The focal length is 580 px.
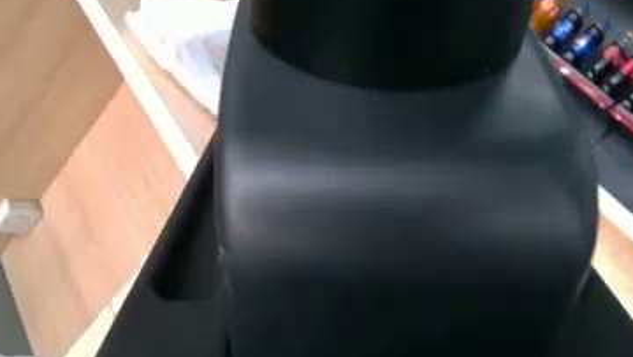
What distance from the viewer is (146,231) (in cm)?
118.9

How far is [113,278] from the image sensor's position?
1.226 meters

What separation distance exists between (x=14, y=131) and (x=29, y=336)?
1.577 ft

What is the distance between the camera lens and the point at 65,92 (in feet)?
3.997

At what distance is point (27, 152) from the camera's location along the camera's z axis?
1.263 meters

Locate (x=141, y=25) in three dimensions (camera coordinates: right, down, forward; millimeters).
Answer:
(-161, -141, 520)

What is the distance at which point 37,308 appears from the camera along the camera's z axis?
1.367 m

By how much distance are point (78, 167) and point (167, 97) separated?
0.990 meters

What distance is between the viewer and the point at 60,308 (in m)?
1.319

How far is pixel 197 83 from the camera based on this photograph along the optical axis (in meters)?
0.502

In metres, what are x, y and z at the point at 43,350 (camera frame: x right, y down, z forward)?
(-0.629, 0.395, 1.328)

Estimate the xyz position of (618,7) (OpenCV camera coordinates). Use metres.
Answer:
(1.197, -0.679, 2.263)

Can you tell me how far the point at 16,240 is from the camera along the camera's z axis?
1.445 metres

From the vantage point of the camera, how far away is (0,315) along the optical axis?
4.339 ft
